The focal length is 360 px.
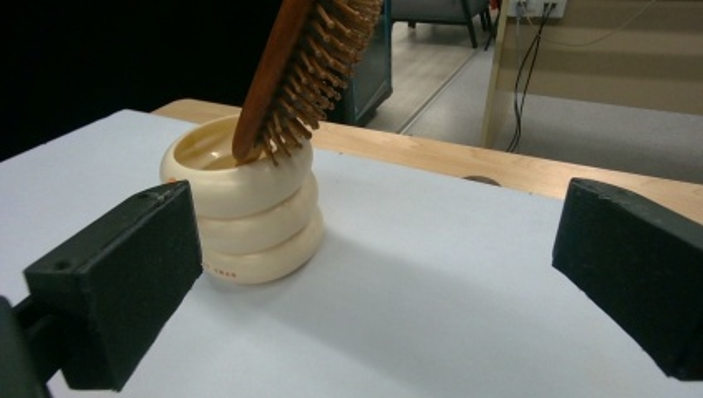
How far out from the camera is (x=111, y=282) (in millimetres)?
63

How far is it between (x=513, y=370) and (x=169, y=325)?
222mm

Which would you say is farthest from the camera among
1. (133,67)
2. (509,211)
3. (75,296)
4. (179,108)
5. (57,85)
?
(133,67)

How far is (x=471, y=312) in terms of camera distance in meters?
0.236

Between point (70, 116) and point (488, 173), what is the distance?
1208 mm

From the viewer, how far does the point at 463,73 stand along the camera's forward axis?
258.7cm

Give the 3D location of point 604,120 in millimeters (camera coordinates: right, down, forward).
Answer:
(1344, -422, 1887)

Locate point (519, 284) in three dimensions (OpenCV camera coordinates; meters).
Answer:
(0.119, 0.059, 0.250)

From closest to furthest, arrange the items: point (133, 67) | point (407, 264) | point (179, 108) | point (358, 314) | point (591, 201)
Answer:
point (591, 201) < point (358, 314) < point (407, 264) < point (179, 108) < point (133, 67)

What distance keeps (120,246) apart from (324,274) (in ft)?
0.708

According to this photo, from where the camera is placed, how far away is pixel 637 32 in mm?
1090

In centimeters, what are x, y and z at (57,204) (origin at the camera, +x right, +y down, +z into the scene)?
(-31.2, 0.5, 38.0)

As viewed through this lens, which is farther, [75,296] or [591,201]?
[591,201]

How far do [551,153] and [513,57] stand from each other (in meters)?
0.593

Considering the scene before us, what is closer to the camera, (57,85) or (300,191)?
(300,191)

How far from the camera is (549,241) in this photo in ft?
0.925

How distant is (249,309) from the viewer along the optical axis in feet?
0.830

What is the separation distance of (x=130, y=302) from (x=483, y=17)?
3886mm

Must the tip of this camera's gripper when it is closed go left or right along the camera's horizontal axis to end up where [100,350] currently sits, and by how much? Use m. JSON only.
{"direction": "left", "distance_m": 0.052}

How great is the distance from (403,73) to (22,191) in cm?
257.3

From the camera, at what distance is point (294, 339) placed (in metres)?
0.231

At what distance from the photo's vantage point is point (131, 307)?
2.67 inches

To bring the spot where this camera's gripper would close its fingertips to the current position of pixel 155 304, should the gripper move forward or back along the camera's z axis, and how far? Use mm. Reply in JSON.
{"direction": "back", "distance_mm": 38}

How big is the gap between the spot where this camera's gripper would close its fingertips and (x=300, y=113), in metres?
0.105

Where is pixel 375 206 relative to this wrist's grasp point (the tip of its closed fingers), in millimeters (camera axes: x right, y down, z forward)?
(14, -2, 221)

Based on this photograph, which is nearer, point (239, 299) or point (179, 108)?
point (239, 299)

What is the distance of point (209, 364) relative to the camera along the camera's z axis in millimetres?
222
